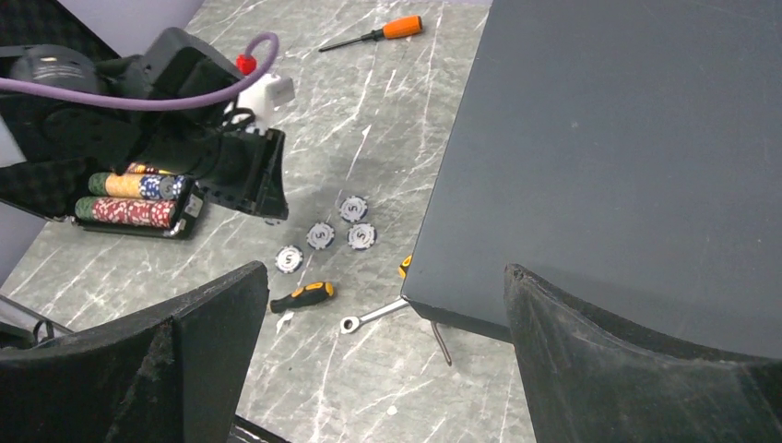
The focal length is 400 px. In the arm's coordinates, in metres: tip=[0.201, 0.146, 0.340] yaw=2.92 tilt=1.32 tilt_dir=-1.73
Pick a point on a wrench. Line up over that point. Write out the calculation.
Wrench: pixel (351, 323)
Where the gripper would land: (399, 288)
Error right in the image ≈ -0.136 m
Error up in the image ≈ 0.048 m (measured parallel to the ground, though from here the point appears below the landing spot)
Image right, in the arm's axes = (cos(yaw), sin(yaw)) = (cos(2.92), sin(2.92)) = (-0.976, 0.220)
Image up, in the arm's axes = (-sin(yaw), cos(yaw)) = (-0.220, -0.976)
Move = error right · image right + error up · image up = -0.136 · (-0.976, 0.220) + 0.048 · (-0.220, -0.976) = (0.122, -0.077) m
Target = tip + move = (0.201, 0.146) + (0.122, -0.077) = (0.323, 0.069) m
Length of the move = √(0.122² + (-0.077)²) = 0.144 m
Lined up already (within 0.02 m)? 0.144 ≥ 0.02, so no
